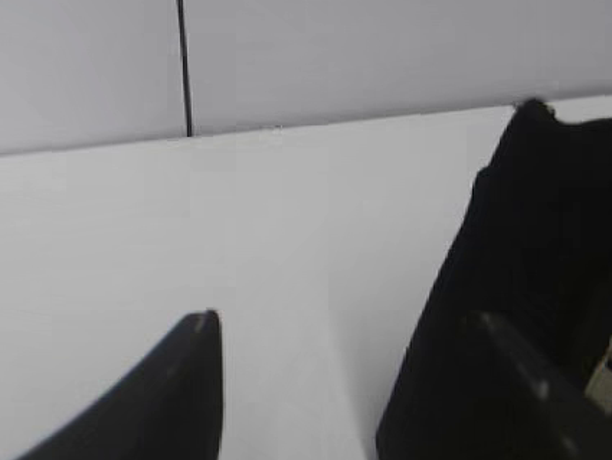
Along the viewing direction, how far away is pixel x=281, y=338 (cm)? Approx. 40.2 centimeters
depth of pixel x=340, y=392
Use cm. Approx. 37.3 centimeters
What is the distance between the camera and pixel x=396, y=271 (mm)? Approx. 441 millimeters
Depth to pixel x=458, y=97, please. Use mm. Approx. 576 millimeters
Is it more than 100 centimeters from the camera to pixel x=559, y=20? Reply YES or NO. NO
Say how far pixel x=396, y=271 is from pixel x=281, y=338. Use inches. Approx. 3.4 inches
